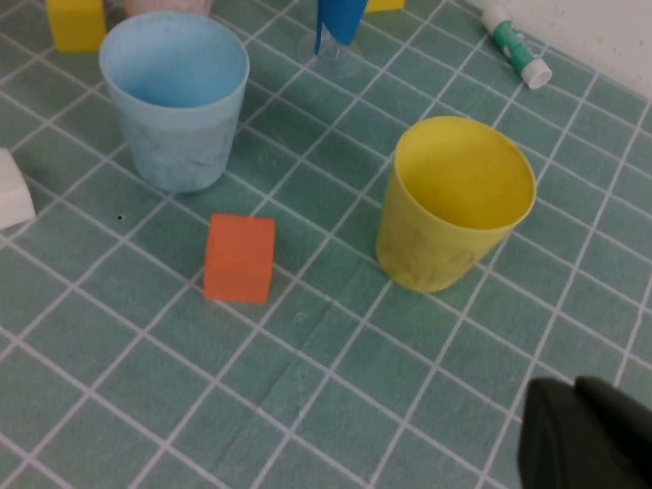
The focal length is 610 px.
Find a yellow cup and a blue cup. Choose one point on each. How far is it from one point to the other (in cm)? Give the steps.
Yellow cup: at (452, 204), depth ≈ 39.2 cm
Blue cup: at (175, 97), depth ≈ 39.9 cm
Gap across the image ≈ 19.1 cm
Depth gap = 39.9 − 39.2 = 0.7 cm
Straight-line distance = √(gap across the image² + depth gap²) = √(19.1² + 0.7²) = 19.1 cm
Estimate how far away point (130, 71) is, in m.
0.36
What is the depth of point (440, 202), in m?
0.40
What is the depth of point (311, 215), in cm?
40.6
